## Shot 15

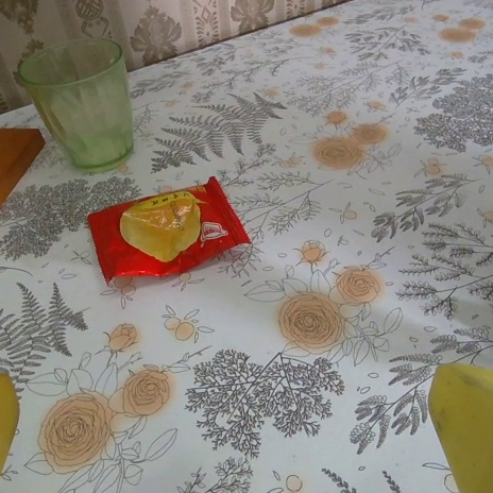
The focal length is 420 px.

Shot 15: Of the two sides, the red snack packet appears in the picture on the left.
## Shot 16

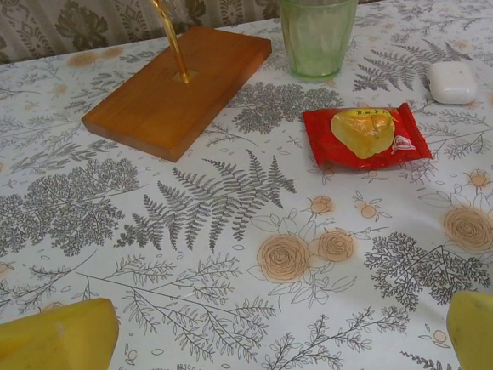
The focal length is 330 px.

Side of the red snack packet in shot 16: right.
